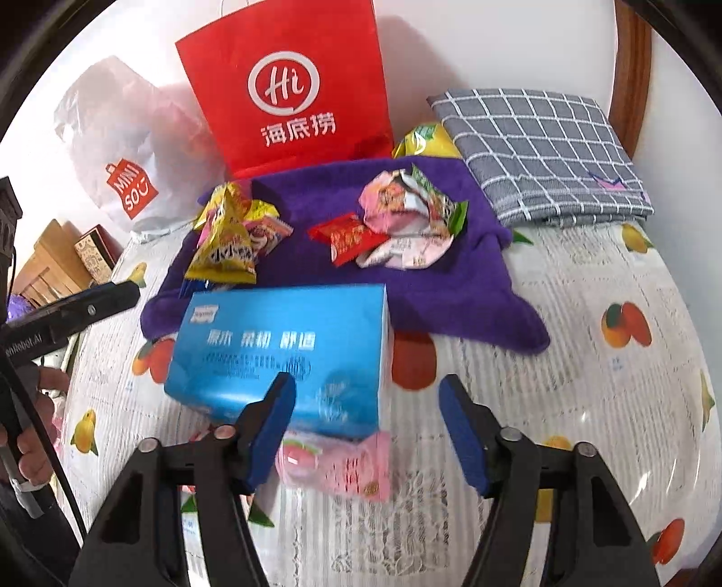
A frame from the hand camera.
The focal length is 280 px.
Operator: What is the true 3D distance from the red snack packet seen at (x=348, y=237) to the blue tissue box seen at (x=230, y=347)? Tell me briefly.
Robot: roughly 13.8 cm
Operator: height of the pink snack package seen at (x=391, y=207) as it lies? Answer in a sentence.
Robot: It stands 7.3 cm high.
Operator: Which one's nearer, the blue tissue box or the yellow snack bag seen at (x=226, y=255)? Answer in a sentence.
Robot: It's the blue tissue box.
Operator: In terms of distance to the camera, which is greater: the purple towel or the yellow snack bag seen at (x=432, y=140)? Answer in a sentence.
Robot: The yellow snack bag is more distant.
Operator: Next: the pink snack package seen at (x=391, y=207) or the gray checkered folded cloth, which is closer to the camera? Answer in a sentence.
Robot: The pink snack package is in front.
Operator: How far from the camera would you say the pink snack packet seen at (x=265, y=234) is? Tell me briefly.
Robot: Looks like 27.3 cm.
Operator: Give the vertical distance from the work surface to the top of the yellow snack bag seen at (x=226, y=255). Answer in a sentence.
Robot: Its top is 7.9 cm up.
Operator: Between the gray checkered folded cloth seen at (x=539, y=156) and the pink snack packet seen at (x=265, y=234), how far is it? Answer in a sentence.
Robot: I'd say 35.4 cm.
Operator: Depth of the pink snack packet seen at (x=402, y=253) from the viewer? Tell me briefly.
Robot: About 22.6 cm from the camera.
